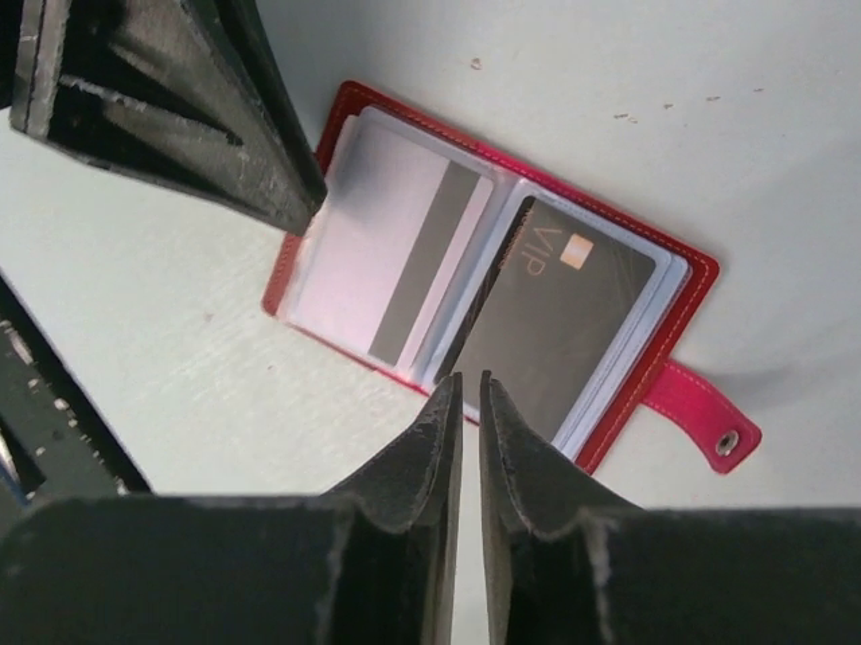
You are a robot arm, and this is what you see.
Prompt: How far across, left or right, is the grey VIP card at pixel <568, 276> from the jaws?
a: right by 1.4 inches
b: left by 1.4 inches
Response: a

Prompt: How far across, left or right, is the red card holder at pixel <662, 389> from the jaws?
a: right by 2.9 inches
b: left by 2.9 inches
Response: a

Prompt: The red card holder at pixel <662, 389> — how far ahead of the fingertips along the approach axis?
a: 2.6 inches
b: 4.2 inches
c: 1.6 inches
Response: c

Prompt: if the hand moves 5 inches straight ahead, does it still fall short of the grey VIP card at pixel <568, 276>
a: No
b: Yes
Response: a

